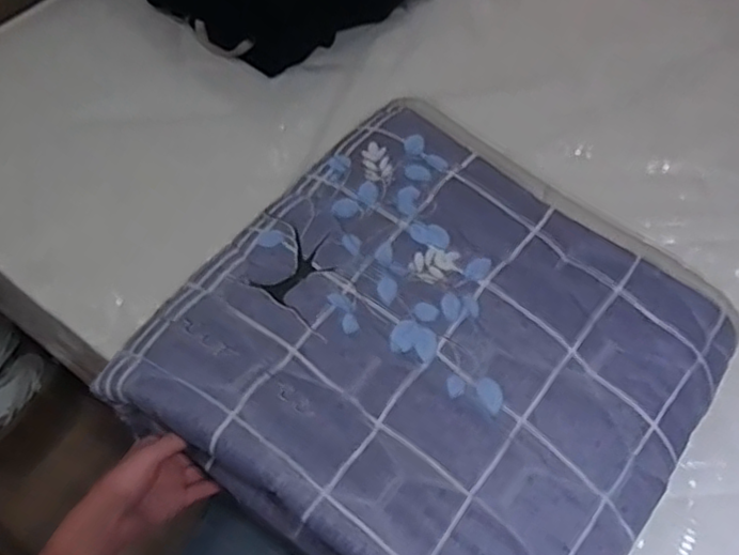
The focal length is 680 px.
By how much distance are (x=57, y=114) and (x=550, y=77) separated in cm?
66.3

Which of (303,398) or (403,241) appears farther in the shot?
(403,241)

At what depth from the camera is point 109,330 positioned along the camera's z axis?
2.401 feet

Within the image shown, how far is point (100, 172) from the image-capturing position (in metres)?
0.863

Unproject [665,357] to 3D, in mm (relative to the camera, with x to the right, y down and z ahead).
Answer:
(266, 77, 625)

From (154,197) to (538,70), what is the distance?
55.8 centimetres

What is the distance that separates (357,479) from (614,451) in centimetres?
22.4

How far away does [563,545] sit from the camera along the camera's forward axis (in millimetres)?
527

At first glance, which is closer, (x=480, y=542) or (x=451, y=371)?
(x=480, y=542)

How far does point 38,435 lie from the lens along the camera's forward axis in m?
1.109

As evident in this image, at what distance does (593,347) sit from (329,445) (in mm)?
255

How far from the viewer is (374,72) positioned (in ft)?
3.212

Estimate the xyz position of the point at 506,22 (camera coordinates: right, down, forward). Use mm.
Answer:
(194, -352, 1075)

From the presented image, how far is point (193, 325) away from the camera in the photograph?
58.1 cm

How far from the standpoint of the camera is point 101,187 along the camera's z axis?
851 millimetres

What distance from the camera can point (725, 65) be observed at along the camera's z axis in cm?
104.1

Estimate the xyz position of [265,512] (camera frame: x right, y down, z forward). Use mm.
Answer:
(-88, 199, 545)

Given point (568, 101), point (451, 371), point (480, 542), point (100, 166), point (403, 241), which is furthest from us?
point (568, 101)

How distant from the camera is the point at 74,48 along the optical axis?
3.224 feet

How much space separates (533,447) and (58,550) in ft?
1.273

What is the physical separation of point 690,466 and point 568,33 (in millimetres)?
659

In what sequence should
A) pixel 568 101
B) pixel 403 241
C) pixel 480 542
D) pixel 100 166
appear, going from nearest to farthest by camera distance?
pixel 480 542 → pixel 403 241 → pixel 100 166 → pixel 568 101
